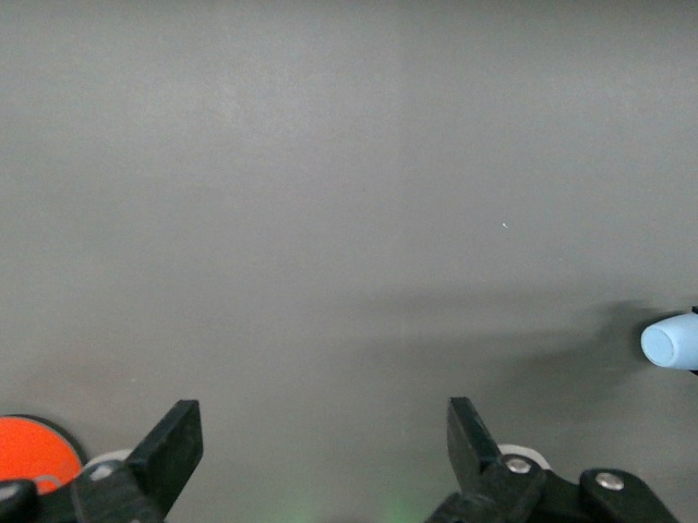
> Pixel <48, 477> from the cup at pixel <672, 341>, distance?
82.6 cm
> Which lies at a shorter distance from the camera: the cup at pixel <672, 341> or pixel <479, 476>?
pixel <479, 476>
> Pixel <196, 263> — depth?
55.4 cm
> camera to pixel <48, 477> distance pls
55.9 cm
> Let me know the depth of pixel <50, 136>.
52.0 cm
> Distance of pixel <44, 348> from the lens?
57.0 cm
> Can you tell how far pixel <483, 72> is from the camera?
51.8 cm
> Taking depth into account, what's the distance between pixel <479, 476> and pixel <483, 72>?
51.7 cm
